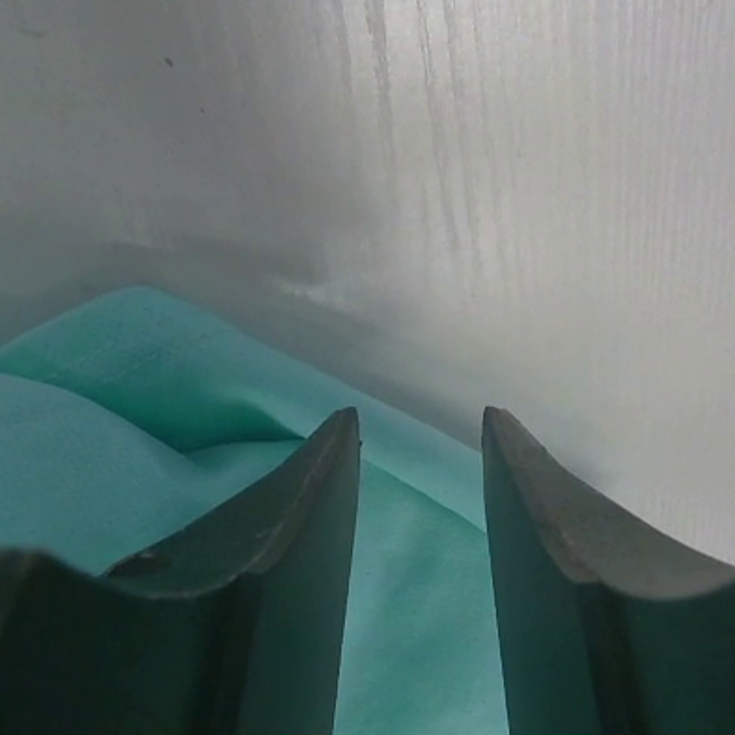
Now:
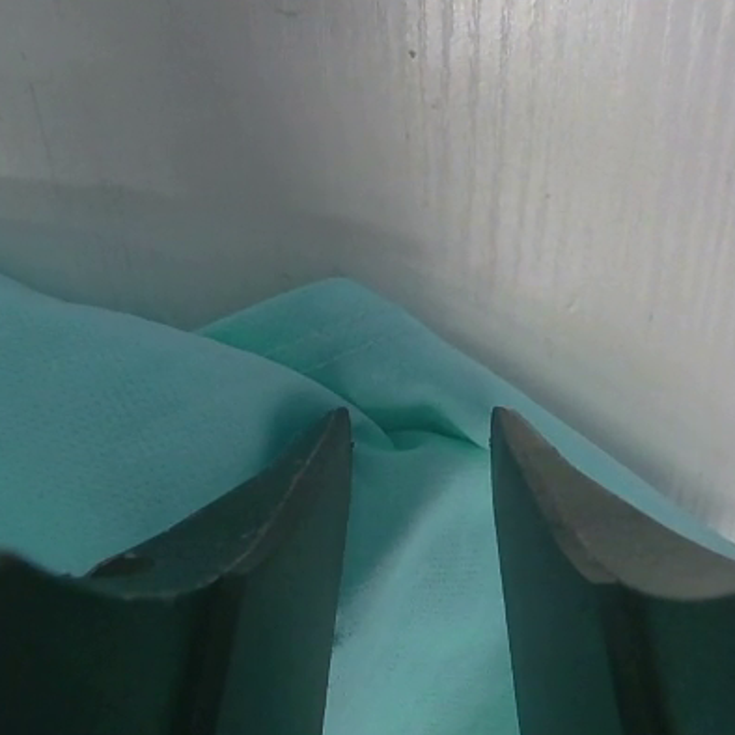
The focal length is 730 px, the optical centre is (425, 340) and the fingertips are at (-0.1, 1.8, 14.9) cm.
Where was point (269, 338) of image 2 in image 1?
[54, 358]
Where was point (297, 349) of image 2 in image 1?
[86, 366]
